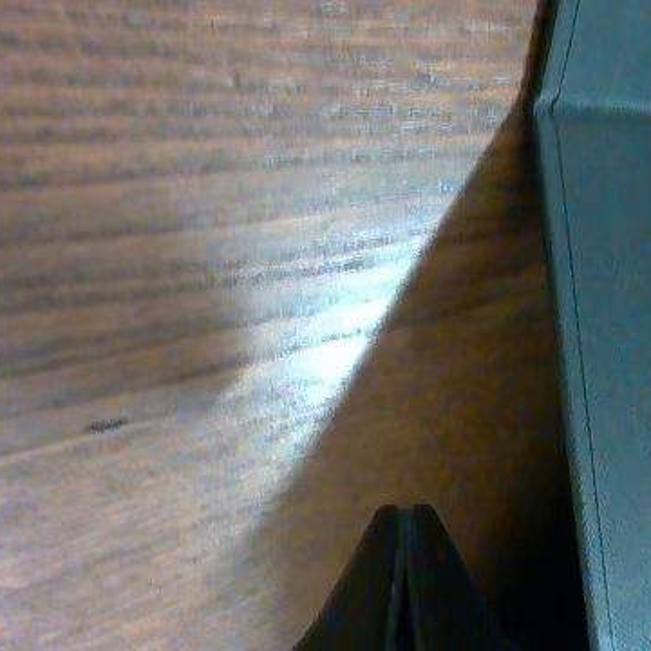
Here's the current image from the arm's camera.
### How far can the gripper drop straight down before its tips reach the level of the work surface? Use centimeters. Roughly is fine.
3

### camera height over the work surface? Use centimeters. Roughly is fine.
9

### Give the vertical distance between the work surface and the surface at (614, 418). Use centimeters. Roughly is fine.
3

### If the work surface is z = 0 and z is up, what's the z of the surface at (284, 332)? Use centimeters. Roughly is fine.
0

